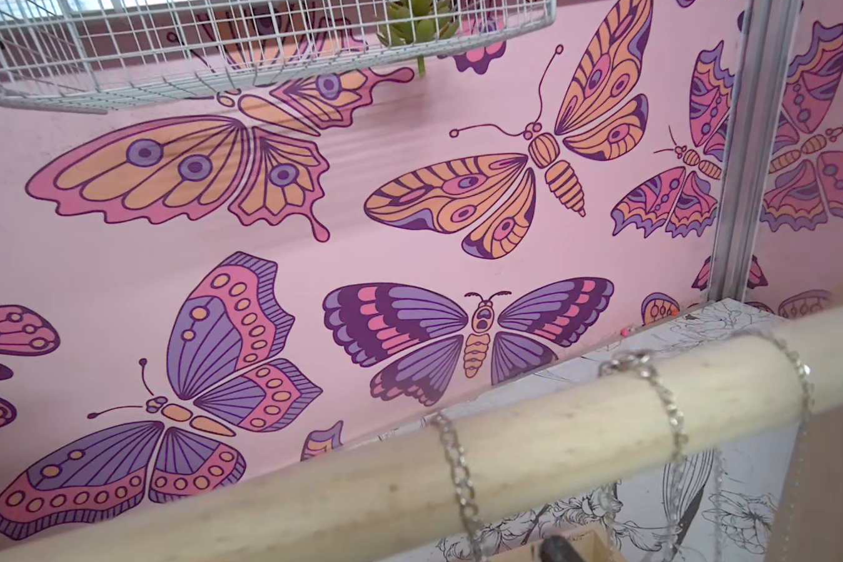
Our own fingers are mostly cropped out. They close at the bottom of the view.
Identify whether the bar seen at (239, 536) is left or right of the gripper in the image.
left

